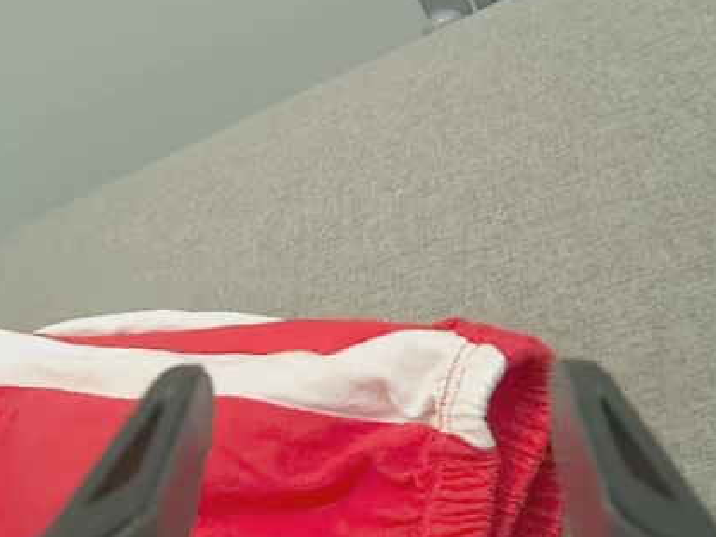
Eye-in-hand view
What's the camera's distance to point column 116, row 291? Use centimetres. 39.3 cm or so.
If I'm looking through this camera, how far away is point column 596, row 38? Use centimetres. 35.2 cm.
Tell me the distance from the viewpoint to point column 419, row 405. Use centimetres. Close to 21.5 cm.
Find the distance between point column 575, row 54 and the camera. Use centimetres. Maybe 35.1 cm.
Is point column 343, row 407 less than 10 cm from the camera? No
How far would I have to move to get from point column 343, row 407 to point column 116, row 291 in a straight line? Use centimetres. roughly 20.3 cm
